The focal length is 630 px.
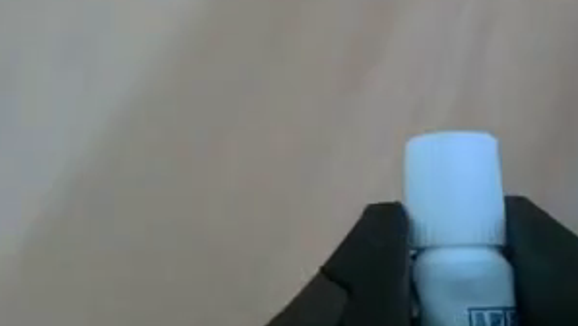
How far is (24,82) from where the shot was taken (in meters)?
0.150

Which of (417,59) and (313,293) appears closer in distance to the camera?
(313,293)

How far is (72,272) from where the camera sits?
0.138m

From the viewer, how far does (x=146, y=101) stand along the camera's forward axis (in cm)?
14.9

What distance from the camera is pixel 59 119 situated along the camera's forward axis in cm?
14.7

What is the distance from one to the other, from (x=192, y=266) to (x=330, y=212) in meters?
0.031

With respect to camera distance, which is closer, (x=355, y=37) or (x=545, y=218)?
(x=545, y=218)

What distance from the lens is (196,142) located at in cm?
14.7

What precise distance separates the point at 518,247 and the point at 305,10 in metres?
0.095

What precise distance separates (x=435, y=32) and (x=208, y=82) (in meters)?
0.059

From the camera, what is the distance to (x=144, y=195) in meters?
0.143

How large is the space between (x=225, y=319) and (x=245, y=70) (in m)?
0.056

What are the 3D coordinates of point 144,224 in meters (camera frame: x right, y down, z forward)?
(-0.030, 0.013, 0.141)

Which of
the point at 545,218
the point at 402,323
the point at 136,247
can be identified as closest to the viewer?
the point at 402,323

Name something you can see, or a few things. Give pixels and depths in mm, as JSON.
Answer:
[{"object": "small white-capped tube", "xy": [456, 317], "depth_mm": 79}, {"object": "white cap", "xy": [454, 185], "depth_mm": 88}]

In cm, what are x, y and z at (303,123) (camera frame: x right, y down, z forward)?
(0.4, -0.9, 14.9)

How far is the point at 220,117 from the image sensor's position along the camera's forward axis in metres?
0.149

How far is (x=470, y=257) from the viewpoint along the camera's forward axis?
8.2 cm
